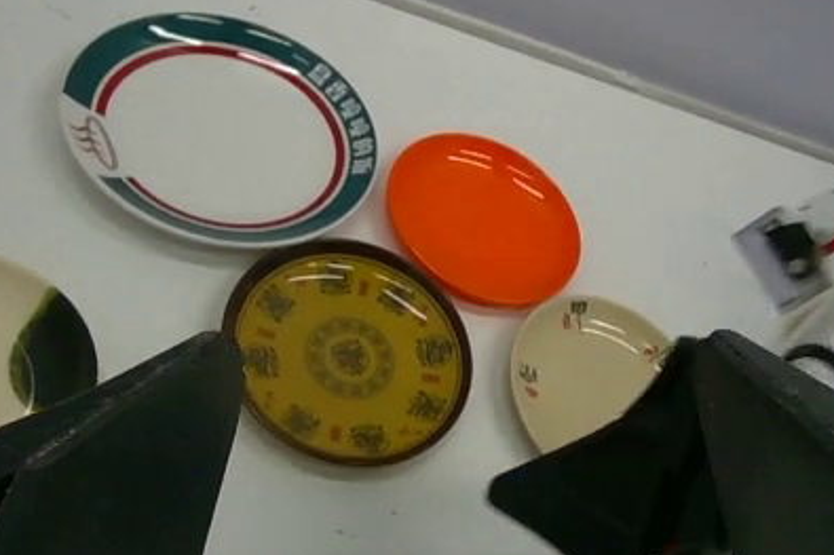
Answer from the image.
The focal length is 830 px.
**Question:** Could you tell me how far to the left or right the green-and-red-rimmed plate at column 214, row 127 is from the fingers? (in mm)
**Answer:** left: 181 millimeters

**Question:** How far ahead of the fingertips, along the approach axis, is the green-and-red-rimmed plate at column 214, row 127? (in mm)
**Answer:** 327 millimeters

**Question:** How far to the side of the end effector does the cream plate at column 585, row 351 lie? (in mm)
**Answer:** right: 66 millimeters

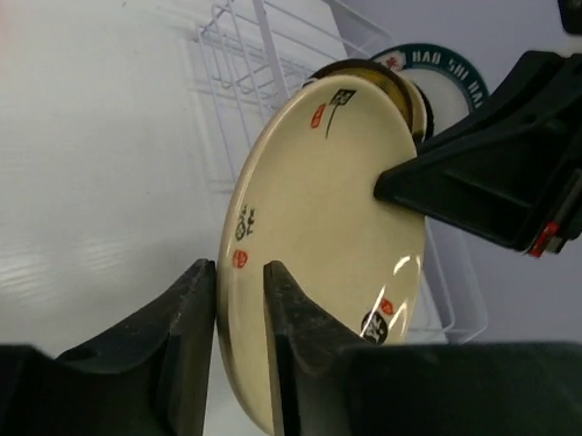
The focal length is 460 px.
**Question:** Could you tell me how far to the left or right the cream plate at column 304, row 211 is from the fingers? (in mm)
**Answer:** right: 26 millimeters

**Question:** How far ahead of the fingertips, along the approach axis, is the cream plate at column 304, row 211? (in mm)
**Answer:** 40 millimeters

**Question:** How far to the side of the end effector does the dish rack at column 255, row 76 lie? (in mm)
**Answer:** right: 5 millimeters

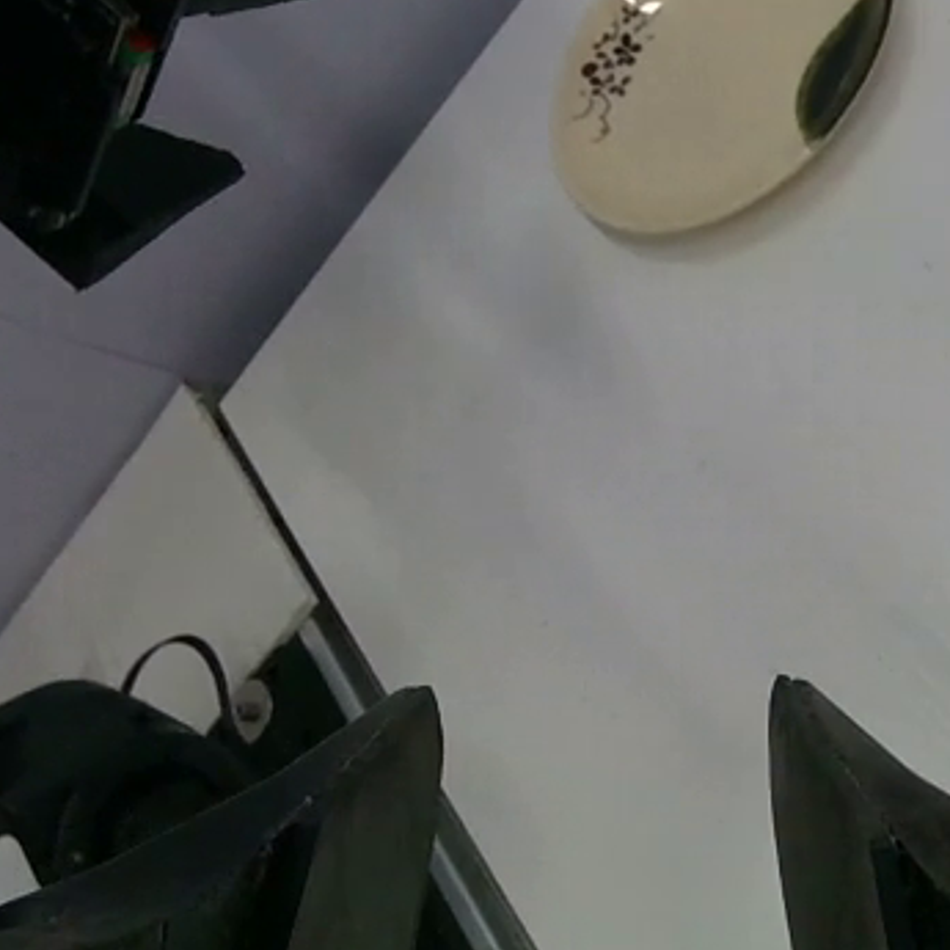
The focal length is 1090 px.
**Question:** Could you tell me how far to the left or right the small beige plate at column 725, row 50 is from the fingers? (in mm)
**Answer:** right: 41 millimeters

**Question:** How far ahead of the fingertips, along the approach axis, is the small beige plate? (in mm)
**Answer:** 356 millimeters

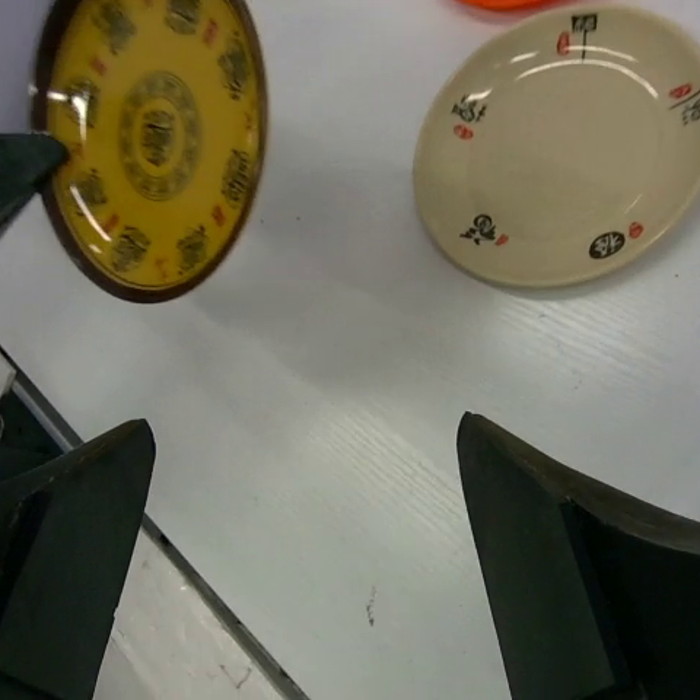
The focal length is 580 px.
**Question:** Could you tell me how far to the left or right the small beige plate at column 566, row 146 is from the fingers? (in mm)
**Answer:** right: 135 millimeters

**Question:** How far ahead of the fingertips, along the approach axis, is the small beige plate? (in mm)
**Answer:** 200 millimeters

